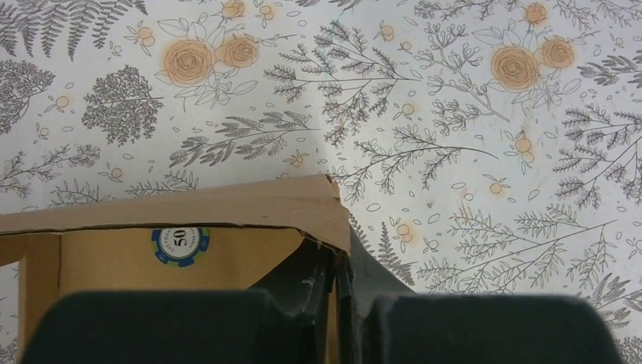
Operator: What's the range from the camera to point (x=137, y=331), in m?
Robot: 0.032 m
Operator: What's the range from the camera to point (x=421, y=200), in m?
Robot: 0.279 m
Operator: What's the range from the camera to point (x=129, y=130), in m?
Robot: 0.288 m
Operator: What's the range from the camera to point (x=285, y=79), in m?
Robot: 0.298 m
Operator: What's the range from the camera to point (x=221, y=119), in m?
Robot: 0.291 m
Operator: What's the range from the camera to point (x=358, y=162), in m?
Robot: 0.285 m
